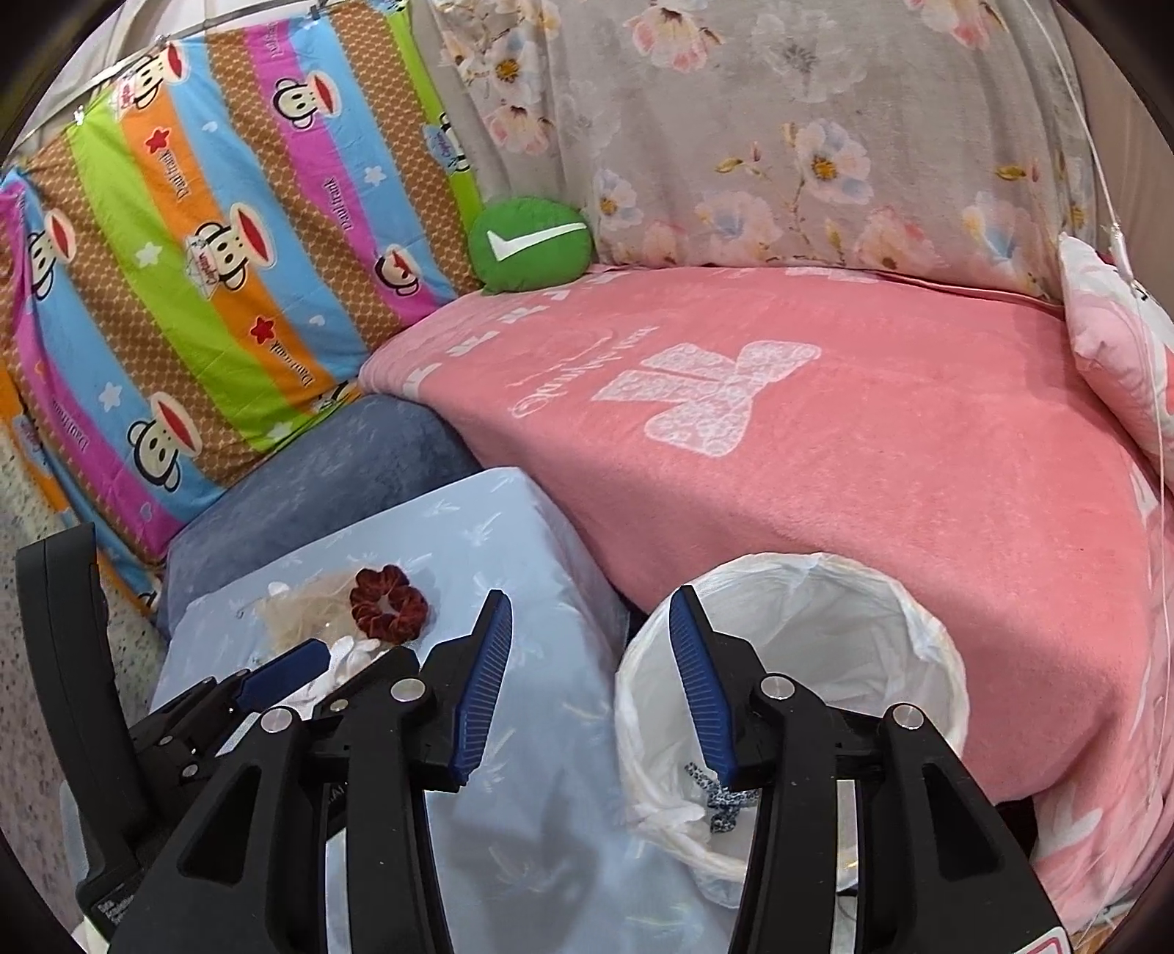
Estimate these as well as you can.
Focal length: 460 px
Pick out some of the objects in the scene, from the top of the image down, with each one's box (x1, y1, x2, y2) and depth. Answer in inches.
- green round pillow: [469, 197, 593, 293], 43.9 in
- blue-gray cushion: [158, 396, 482, 638], 31.3 in
- white trash bin: [615, 553, 969, 907], 13.3 in
- dark red scrunchie: [350, 565, 429, 645], 15.3 in

